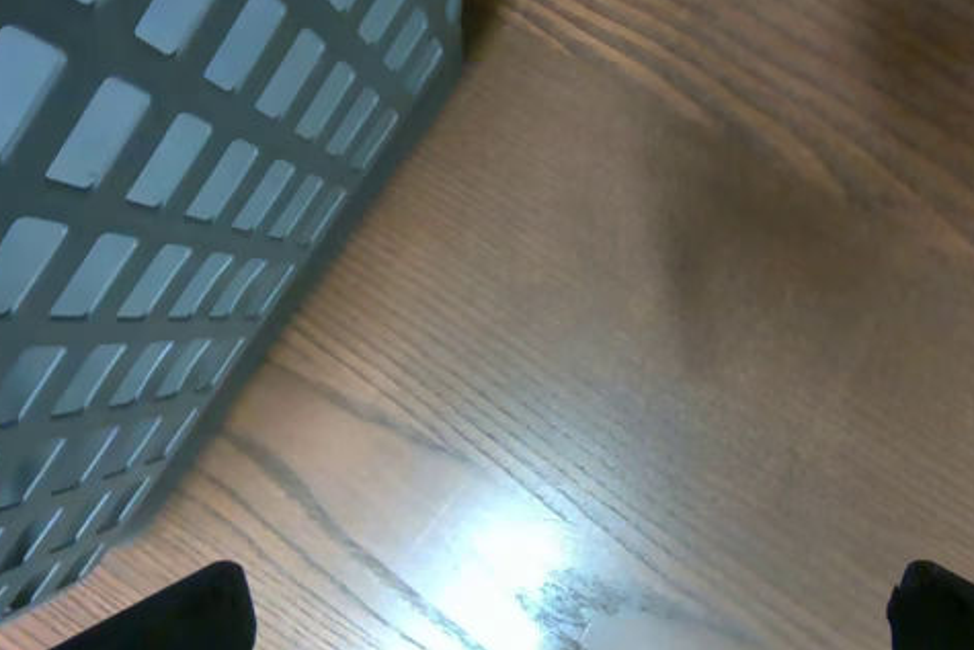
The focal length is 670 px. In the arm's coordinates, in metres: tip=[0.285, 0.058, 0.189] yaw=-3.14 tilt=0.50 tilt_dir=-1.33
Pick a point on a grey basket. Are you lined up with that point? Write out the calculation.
Grey basket: pixel (89, 240)
Going straight down, the gripper lands at: (620, 457)
Error right in the image ≈ -0.124 m
Error up in the image ≈ 0.065 m
Image right, in the arm's axes = (cos(yaw), sin(yaw)) = (cos(-3.14), sin(-3.14)) = (-1.000, -0.002)
Image up, in the arm's axes = (-sin(yaw), cos(yaw)) = (0.002, -1.000)
Move = error right × image right + error up × image up = -0.124 × (-1.000, -0.002) + 0.065 × (0.002, -1.000) = (0.124, -0.065) m
Goal = tip + move = (0.285, 0.058) + (0.124, -0.065) = (0.409, -0.007) m
Length of the move = √(0.124² + (-0.065)²) = 0.140 m
Lined up (within 0.02 m)? 0.140 ≥ 0.02, so no
